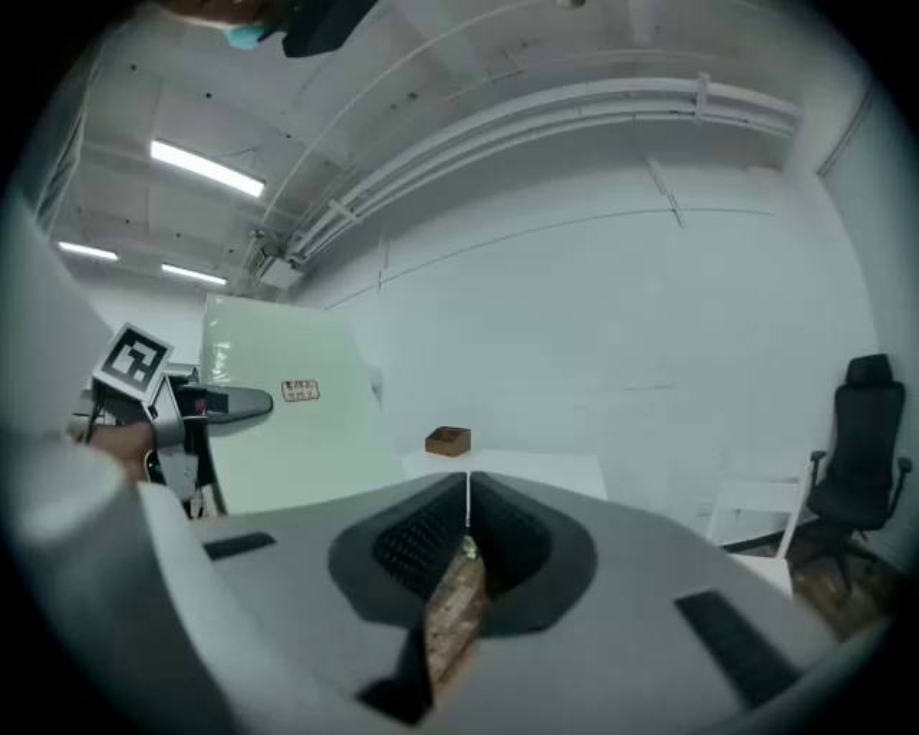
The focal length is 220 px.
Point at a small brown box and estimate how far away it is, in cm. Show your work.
Pixel: (450, 439)
Edges: (425, 442), (470, 442)
Apparent size = 470 − 425 = 45 px
Real size ≈ 24.1 cm
Distance = focal length × real size ÷ apparent size = 220 × 24.1 ÷ 45 = 117.8 cm
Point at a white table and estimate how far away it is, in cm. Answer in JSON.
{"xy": [547, 468], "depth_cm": 84.6}
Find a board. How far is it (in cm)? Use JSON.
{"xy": [289, 424], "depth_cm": 22.5}
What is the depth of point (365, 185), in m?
1.483
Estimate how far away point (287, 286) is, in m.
3.106
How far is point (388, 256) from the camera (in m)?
2.075
